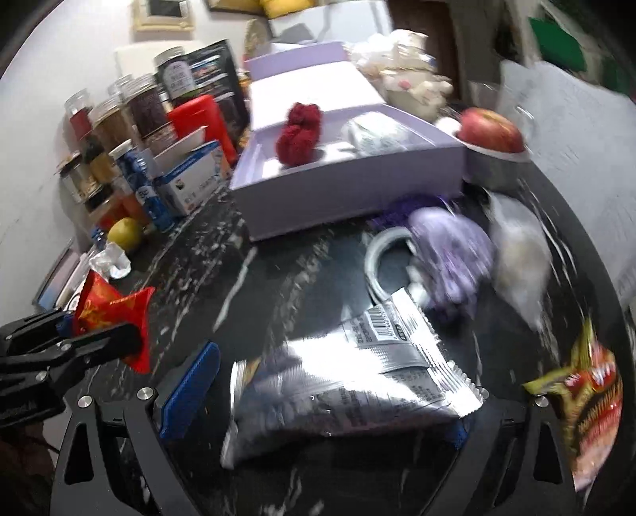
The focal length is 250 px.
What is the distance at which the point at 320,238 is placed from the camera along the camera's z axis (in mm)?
212

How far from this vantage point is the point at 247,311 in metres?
0.176

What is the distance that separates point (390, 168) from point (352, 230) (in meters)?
0.065

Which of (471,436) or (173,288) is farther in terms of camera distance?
(173,288)

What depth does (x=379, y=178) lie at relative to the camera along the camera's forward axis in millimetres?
197

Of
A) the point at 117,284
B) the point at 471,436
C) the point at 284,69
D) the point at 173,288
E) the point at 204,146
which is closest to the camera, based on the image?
the point at 471,436

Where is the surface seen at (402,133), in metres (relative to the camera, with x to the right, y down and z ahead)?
(0.113, -0.174, 0.261)

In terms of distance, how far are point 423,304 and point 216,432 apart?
14.8 cm

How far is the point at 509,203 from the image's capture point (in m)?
0.128

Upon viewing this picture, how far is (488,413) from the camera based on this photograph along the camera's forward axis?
0.089 meters

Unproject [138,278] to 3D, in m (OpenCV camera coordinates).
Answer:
(-0.215, 0.009, 0.247)

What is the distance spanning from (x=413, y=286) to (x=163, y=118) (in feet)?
1.344

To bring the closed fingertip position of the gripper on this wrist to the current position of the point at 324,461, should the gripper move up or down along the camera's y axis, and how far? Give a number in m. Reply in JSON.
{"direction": "down", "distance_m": 0.061}

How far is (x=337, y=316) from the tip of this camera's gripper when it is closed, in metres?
0.032

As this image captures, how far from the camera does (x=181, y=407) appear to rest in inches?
3.03

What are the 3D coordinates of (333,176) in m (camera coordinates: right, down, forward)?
(0.017, -0.079, 0.193)

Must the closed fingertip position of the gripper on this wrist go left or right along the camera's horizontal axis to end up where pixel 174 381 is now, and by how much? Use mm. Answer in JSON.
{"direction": "left", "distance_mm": 58}

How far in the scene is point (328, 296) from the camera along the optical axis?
0.169 metres

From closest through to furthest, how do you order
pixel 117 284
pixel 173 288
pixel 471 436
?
pixel 471 436 → pixel 173 288 → pixel 117 284

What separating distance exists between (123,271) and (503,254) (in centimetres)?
39.7

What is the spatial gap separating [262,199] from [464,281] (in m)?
0.167

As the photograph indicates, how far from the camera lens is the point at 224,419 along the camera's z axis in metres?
0.123

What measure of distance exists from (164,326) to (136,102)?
0.335 meters

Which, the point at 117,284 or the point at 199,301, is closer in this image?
the point at 199,301

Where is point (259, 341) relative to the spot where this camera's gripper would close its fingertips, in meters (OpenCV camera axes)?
(-0.037, 0.011, 0.028)

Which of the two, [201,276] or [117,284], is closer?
[201,276]

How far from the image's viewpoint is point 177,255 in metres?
0.253
